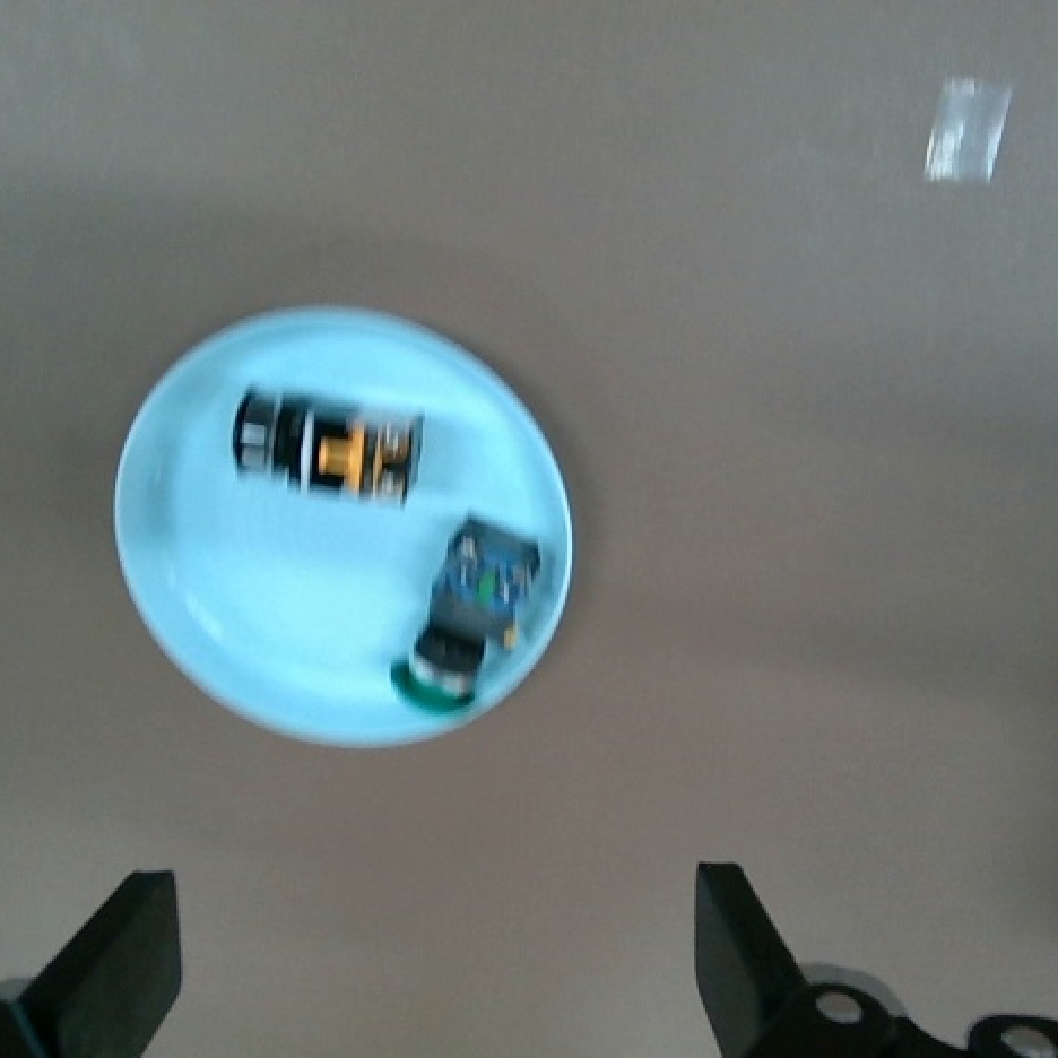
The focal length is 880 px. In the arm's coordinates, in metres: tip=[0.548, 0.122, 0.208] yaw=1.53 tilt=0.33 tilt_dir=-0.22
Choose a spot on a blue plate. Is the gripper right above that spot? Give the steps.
Blue plate: at (288, 597)
Where the gripper would land: (501, 499)
Offset right in the picture ≈ -0.094 m
Offset up in the picture ≈ -0.046 m
Picture right, in the arm's axes = (cos(yaw), sin(yaw)) = (cos(1.53), sin(1.53)) = (0.041, 0.999)
Picture up, in the arm's axes = (-sin(yaw), cos(yaw)) = (-0.999, 0.041)
Move = offset right * picture right + offset up * picture up = -0.094 * (0.041, 0.999) + (-0.046) * (-0.999, 0.041) = (0.042, -0.096) m
Goal = tip + move = (0.548, 0.122) + (0.042, -0.096) = (0.590, 0.026) m
Length of the move = sqrt(0.042^2 + (-0.096)^2) = 0.105 m
Lined up (within 0.02 m)? 0.105 >= 0.02, so no
